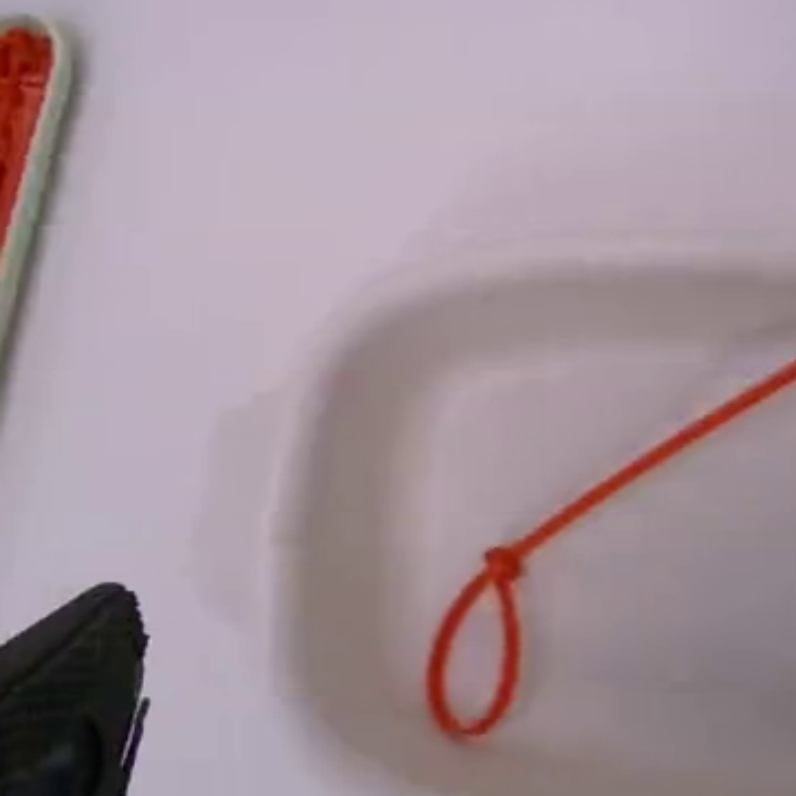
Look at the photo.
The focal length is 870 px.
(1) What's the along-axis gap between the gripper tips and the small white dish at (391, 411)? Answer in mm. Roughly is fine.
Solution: 147 mm.
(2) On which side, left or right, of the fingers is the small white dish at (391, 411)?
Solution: Left.
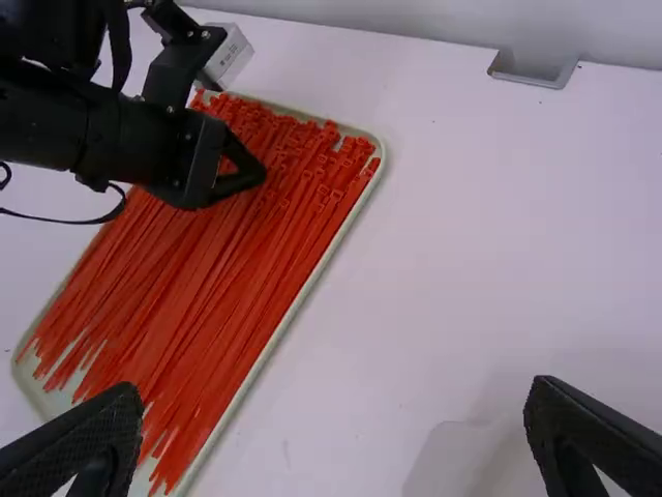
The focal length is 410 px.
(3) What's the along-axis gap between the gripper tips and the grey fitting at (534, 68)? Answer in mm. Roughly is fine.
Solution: 312 mm.
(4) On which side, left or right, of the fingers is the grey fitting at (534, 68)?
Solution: Right.
